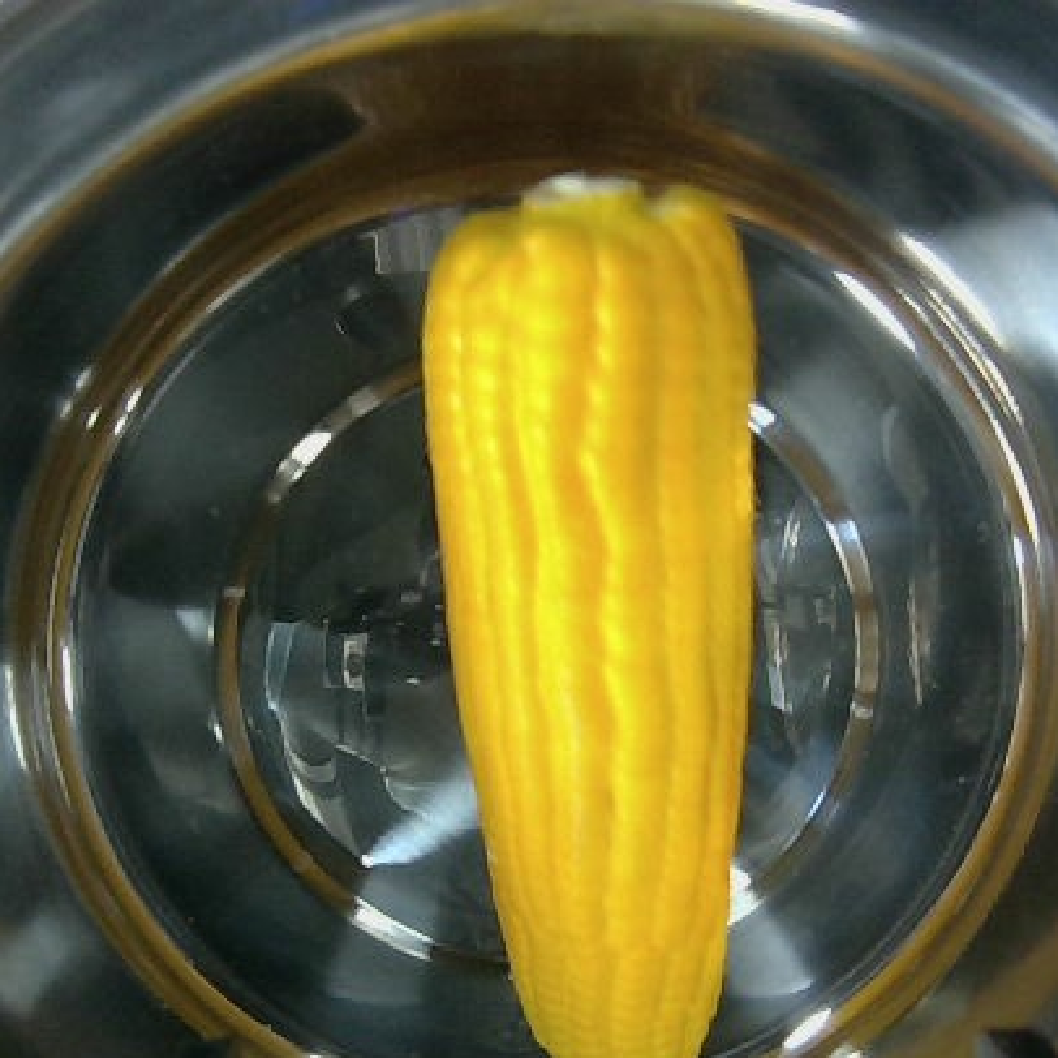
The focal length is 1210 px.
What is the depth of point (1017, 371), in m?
0.20
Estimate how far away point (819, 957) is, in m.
0.24
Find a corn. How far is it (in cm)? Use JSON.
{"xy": [587, 337], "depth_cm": 17.1}
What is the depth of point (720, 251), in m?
0.18
